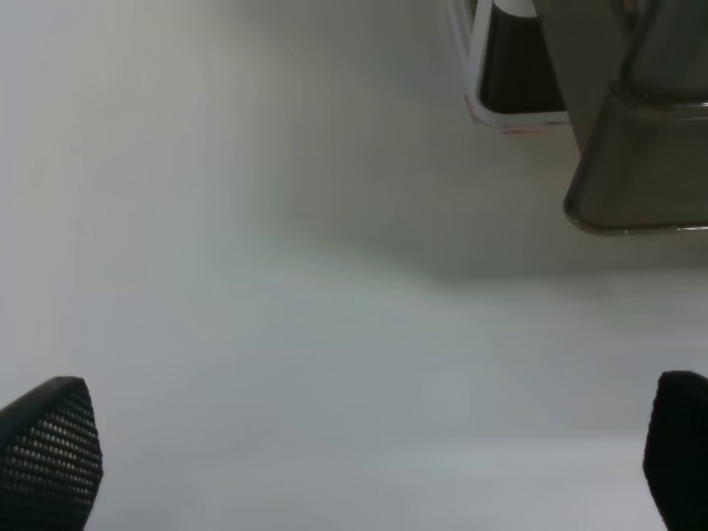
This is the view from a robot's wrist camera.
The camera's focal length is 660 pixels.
Camera distance of the spot at (409, 29) in inches? Answer in a sentence.

The photo places the spot at (409, 29) at a depth of 13.1 inches.

Is the spot at (587, 396) nearer the camera than the spot at (530, 144) is? True or false?

True.

is the camera less than 7 inches away from the spot at (28, 386)
True or false?

False.

The spot at (587, 396) and the spot at (28, 386): distance in inches? Answer in a sentence.

Going straight from the spot at (587, 396) to the spot at (28, 386) covers 7.4 inches.

How far from the spot at (551, 245) is the spot at (62, 461) in inches? Reply in plain English.

Straight-line distance, the spot at (62, 461) to the spot at (551, 245): 8.0 inches.

Could you check if the spot at (551, 245) is closer to the camera than 30 inches? True or false?

True.

How far does the camera sit from the spot at (597, 417) in inches? Answer in a sentence.

Measured from the camera, the spot at (597, 417) is 8.9 inches away.

Let me know the depth of the spot at (62, 461). Measure in inches. Answer in a sentence.

From where the picture was taken, the spot at (62, 461) is about 4.3 inches away.

